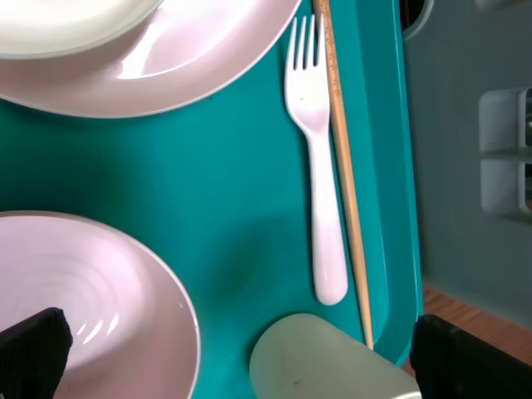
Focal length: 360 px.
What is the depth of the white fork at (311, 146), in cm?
20.1
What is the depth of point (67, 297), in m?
0.167
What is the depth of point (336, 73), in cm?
18.9
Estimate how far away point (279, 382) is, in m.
0.172
